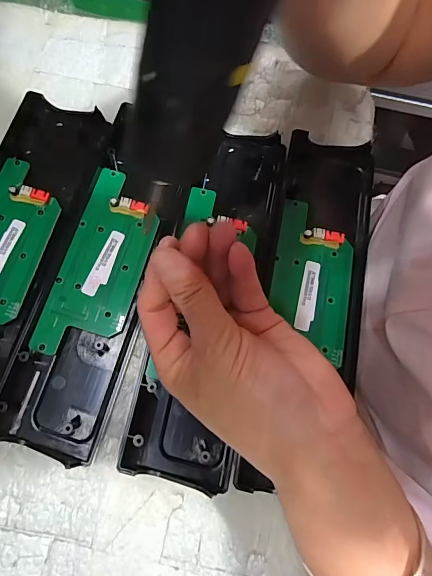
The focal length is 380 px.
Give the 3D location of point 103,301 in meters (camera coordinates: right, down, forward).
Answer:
(-0.078, 0.006, 0.253)

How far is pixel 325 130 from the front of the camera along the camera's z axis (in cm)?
31.6

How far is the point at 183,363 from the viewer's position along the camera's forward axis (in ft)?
0.624

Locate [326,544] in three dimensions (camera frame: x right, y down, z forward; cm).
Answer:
(4.3, 10.4, 17.5)

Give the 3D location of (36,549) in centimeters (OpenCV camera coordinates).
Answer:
(-10.9, 15.2, 22.9)

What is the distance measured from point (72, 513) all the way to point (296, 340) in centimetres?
17.2

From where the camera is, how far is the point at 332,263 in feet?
0.917

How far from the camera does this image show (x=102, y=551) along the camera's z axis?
0.233 meters

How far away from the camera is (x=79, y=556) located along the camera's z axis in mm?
232

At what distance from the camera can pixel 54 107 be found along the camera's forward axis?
0.280 m

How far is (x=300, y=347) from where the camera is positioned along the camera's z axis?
19.9 centimetres

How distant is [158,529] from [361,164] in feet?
0.951

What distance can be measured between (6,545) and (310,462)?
0.191 metres

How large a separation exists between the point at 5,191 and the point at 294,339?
223 millimetres

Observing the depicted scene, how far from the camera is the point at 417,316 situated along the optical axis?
19.9 centimetres

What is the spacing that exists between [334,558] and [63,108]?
1.072 ft

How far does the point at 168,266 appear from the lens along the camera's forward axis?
16.9cm

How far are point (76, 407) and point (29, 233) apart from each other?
124 mm
